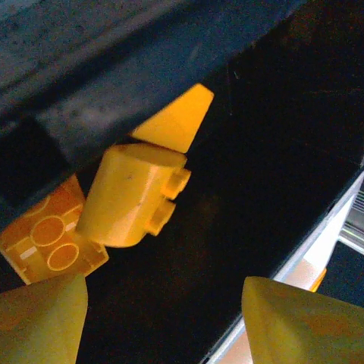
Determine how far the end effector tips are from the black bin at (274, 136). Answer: I'd put it at 11.2 cm.
